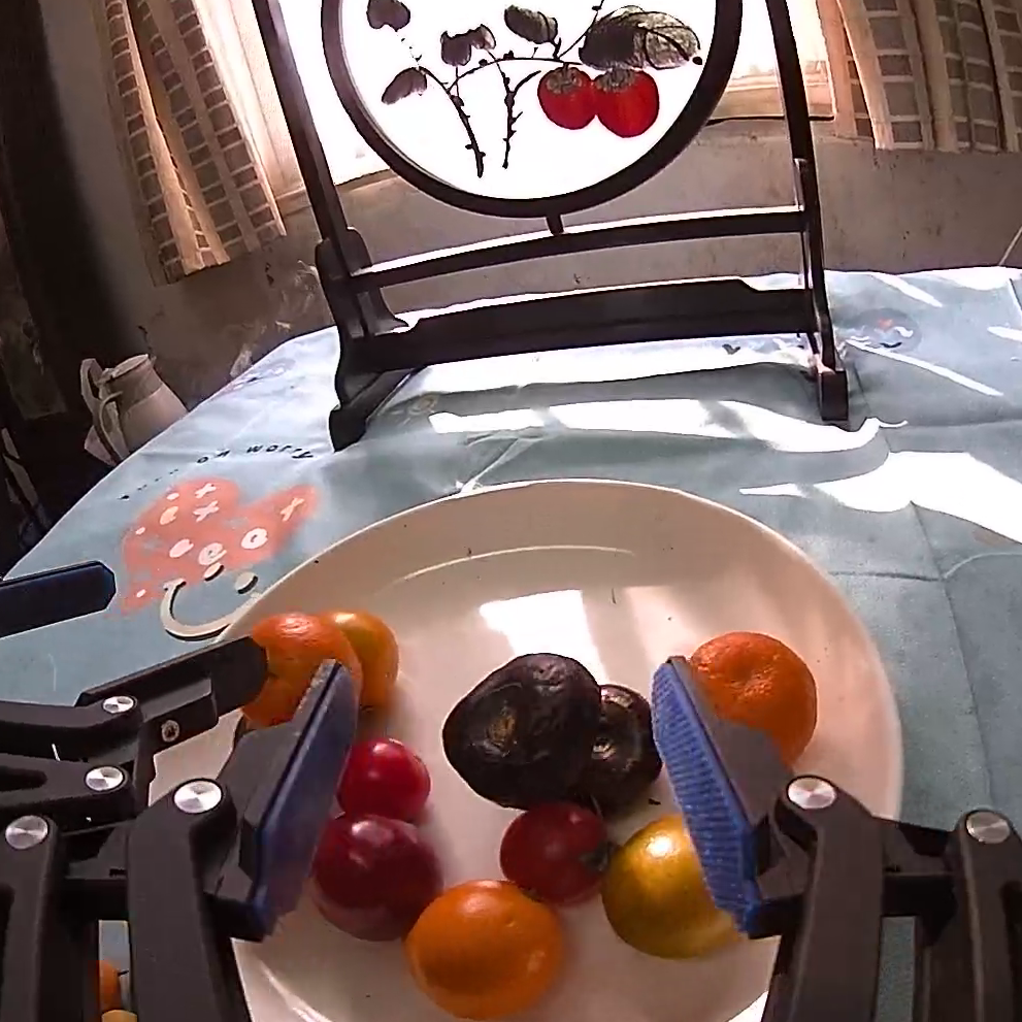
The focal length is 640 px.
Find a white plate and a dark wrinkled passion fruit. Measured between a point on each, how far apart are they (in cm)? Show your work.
White plate: at (611, 575), depth ~ 26.4 cm
Dark wrinkled passion fruit: at (519, 738), depth ~ 15.8 cm
Difference across the image ~ 5.1 cm
Depth difference = 26.4 - 15.8 = 10.6 cm
Distance = sqrt(difference across the image**2 + depth difference**2) = sqrt(5.1**2 + 10.6**2) = 11.8 cm
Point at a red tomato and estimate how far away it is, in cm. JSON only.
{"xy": [554, 850], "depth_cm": 14.9}
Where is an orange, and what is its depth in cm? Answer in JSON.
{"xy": [485, 953], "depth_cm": 12.3}
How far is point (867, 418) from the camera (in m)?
0.32
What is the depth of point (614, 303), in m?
0.42
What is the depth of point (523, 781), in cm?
15.6
